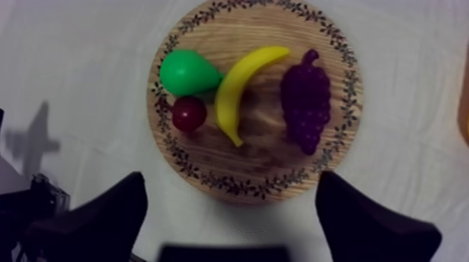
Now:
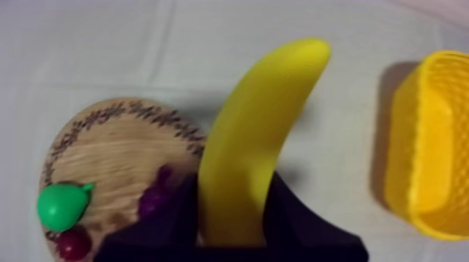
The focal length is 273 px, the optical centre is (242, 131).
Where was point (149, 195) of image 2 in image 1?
[299, 68]
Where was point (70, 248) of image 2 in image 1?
[185, 114]
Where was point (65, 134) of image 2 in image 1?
[199, 12]
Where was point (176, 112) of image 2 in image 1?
[321, 12]
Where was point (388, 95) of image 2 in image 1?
out of view
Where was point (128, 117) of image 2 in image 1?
[275, 7]
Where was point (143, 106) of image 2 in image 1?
[291, 1]
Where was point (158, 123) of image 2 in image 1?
[304, 17]
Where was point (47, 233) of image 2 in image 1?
[149, 106]
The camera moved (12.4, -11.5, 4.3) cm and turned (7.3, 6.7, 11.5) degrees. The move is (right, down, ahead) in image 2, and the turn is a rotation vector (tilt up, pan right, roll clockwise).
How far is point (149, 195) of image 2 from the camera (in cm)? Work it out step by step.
In image 1: (299, 68)
Lens distortion: too large to triangulate
Estimated depth ~ 28.7 cm
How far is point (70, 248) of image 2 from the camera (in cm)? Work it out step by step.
In image 1: (185, 114)
Lens distortion: too large to triangulate
Estimated depth ~ 28.6 cm
